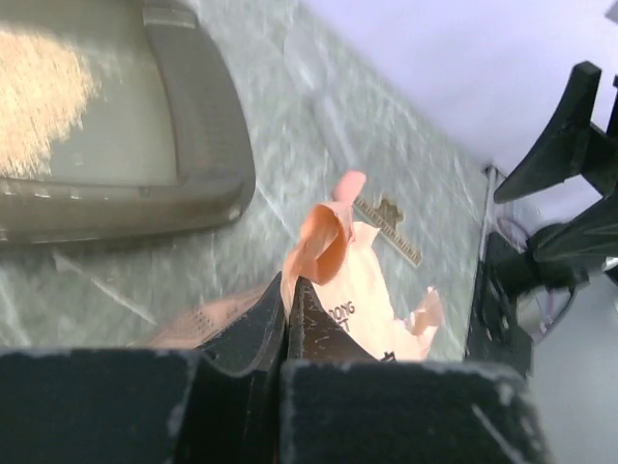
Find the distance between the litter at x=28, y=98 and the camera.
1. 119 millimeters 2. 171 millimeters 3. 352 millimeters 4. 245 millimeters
3.

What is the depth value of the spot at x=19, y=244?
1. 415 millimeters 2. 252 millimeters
2.

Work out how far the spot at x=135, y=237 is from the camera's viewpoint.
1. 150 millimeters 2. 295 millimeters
2.

